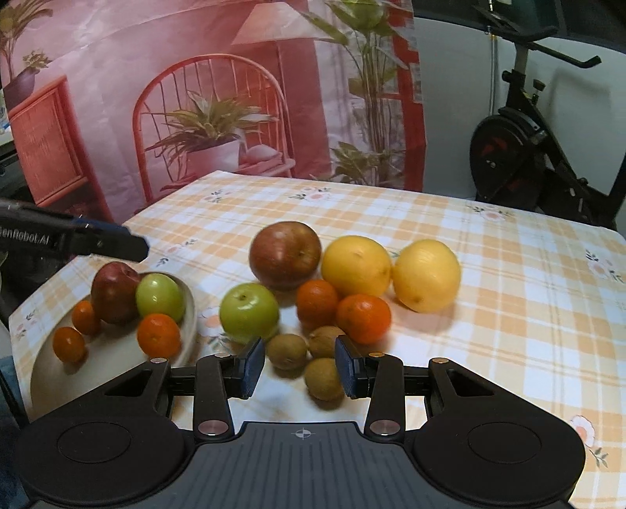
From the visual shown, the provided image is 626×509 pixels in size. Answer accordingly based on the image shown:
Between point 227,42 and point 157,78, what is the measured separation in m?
0.193

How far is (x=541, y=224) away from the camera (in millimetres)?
299

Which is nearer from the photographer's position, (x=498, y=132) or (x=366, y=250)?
(x=366, y=250)

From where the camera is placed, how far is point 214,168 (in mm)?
714

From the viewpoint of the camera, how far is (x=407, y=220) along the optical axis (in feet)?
1.146

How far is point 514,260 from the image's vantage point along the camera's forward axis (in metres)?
0.250

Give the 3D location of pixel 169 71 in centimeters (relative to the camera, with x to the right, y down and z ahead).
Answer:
(-31.8, -49.1, 52.8)

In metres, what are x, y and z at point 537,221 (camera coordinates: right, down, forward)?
(0.337, -0.075, 0.309)

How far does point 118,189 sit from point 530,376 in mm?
851

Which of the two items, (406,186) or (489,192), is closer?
(406,186)

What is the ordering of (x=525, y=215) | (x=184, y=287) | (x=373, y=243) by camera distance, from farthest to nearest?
(x=525, y=215) > (x=184, y=287) > (x=373, y=243)

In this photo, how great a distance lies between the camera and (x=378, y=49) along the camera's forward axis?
0.672 m

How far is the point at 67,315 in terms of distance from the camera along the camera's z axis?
0.822ft

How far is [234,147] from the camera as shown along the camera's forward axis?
0.706 metres

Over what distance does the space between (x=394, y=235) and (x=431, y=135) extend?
47.46 inches

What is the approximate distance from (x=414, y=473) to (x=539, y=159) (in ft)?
4.127

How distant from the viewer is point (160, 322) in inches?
8.30

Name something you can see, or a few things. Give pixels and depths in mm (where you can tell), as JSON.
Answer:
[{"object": "tabletop", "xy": [509, 313], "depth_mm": 200}, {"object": "plate", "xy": [51, 372]}]
